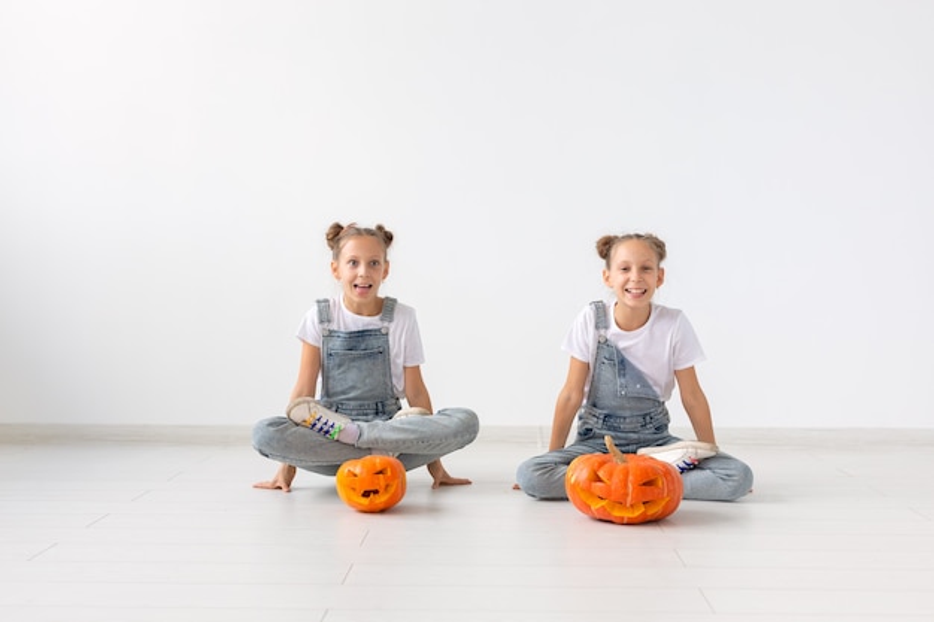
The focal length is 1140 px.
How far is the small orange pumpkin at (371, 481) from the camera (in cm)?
232.2
